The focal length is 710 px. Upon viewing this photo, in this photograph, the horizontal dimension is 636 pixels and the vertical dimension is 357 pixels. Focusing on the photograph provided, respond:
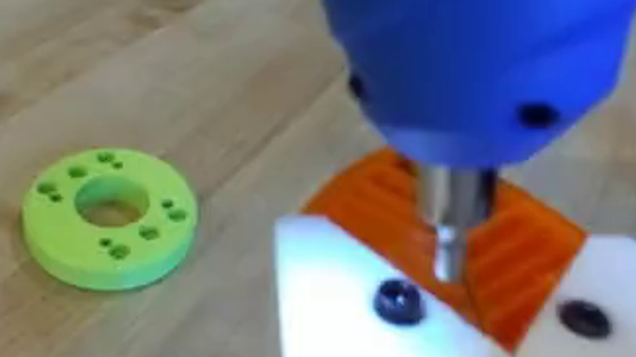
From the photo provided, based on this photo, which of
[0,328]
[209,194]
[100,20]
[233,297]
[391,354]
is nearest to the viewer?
[391,354]

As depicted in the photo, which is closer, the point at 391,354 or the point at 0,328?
the point at 391,354

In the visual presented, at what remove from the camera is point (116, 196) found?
379 millimetres

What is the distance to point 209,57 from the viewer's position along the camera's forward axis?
1.684 ft

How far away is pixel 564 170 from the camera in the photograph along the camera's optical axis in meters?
0.492

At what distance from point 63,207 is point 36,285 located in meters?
0.040

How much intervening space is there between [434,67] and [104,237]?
290 millimetres

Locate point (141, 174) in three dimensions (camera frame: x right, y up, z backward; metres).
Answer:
(-0.096, 0.002, -0.380)

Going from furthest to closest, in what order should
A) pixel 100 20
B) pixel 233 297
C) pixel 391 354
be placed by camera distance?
pixel 100 20, pixel 233 297, pixel 391 354

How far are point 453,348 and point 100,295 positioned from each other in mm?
264

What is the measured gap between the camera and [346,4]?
8.4cm

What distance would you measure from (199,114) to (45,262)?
161 millimetres

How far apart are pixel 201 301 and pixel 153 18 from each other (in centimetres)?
27.4

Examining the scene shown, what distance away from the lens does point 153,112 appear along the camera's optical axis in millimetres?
454

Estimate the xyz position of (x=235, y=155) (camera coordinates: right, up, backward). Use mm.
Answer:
(-52, 15, -438)

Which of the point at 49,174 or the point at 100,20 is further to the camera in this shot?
the point at 100,20

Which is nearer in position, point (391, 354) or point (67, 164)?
point (391, 354)

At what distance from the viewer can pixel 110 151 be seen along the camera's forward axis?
38.8 centimetres

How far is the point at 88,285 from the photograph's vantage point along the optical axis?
0.336 metres

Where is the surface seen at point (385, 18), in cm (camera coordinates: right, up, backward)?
(0.8, 1.8, -8.0)

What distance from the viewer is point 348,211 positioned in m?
0.134

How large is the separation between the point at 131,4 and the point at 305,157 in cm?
21.2

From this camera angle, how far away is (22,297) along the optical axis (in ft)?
1.081
